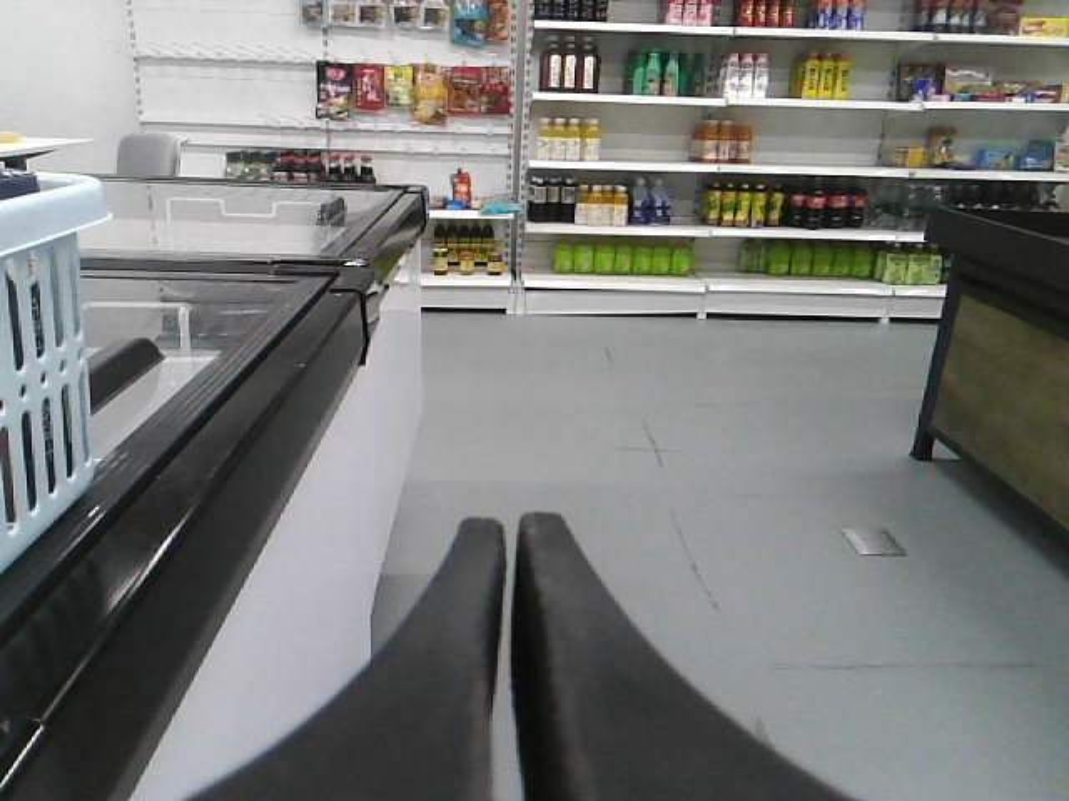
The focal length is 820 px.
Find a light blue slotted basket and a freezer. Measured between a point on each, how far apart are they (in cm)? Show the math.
Light blue slotted basket: at (42, 359), depth ≈ 35.9 cm
Freezer: at (201, 418), depth ≈ 53.3 cm
Offset in the image plane ≈ 3.7 cm
Depth offset = 53.3 − 35.9 = 17.4 cm
Total distance = √(offset in the image plane² + depth offset²) = √(3.7² + 17.4²) = 17.8 cm
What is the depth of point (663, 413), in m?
2.864
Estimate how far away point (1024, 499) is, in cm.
205.9
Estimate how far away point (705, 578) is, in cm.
189.0
